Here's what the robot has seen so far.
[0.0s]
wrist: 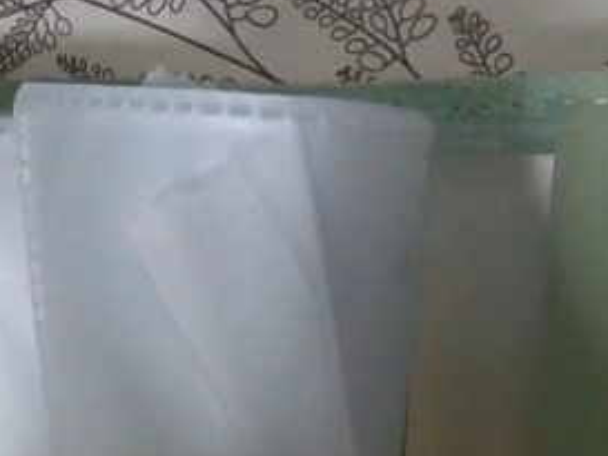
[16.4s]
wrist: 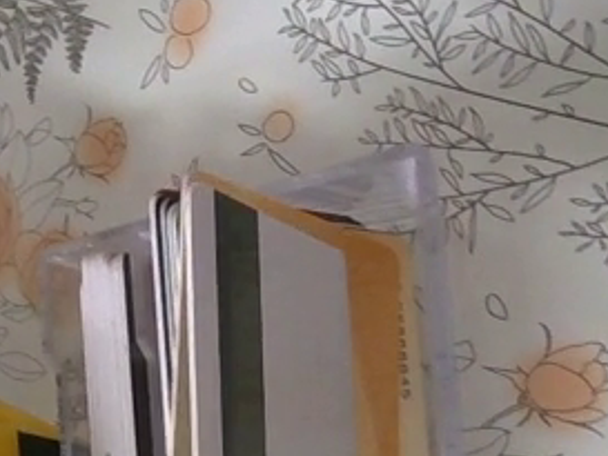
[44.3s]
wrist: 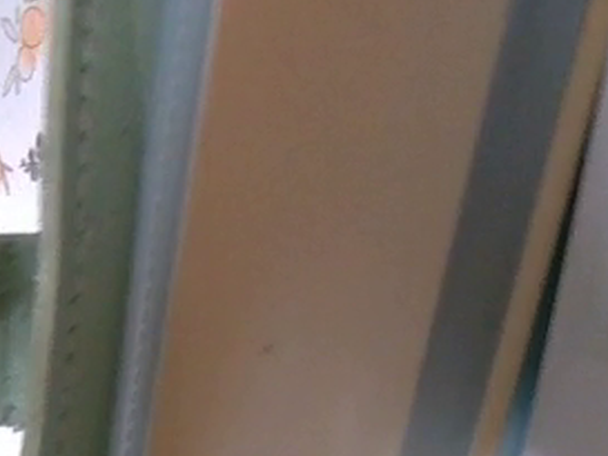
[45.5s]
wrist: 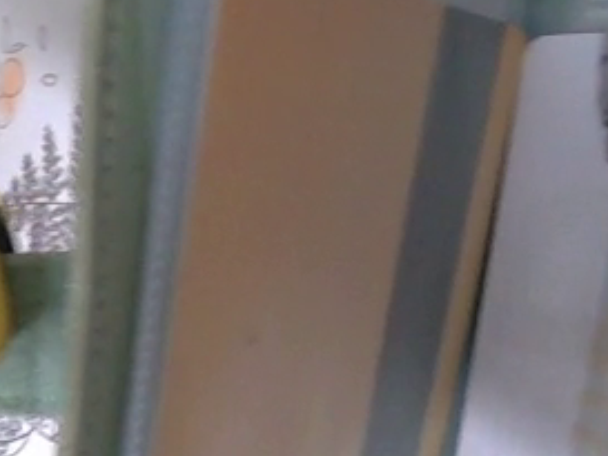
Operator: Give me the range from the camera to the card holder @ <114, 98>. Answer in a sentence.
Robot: It's about 88 millimeters away.
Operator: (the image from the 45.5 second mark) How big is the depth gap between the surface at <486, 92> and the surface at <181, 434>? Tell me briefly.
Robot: Roughly 32 millimeters farther from the camera.
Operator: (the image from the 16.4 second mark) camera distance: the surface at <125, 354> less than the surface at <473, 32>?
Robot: yes
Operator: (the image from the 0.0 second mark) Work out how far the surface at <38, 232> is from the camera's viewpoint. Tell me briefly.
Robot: 82 millimeters, roughly.
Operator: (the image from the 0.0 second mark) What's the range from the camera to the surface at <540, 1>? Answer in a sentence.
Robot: It's 94 millimeters away.
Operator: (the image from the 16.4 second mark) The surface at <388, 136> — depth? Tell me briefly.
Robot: Depth: 205 millimeters.
